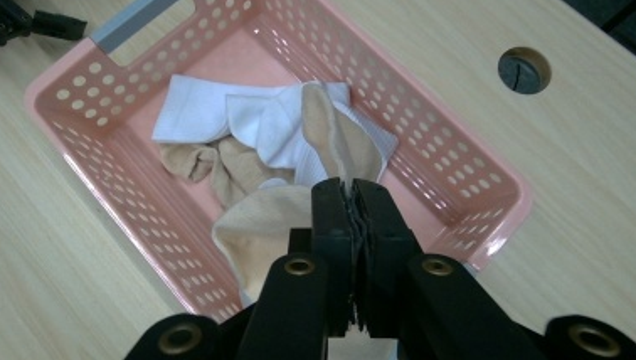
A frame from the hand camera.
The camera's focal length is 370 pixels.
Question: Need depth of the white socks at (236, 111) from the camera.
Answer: 11 inches

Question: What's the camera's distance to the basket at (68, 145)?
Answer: 10 inches

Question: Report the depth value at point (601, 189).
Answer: 13 inches

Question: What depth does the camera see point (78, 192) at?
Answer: 13 inches

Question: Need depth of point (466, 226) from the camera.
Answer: 11 inches

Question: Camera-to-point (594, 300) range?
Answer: 12 inches

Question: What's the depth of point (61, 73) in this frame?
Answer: 10 inches

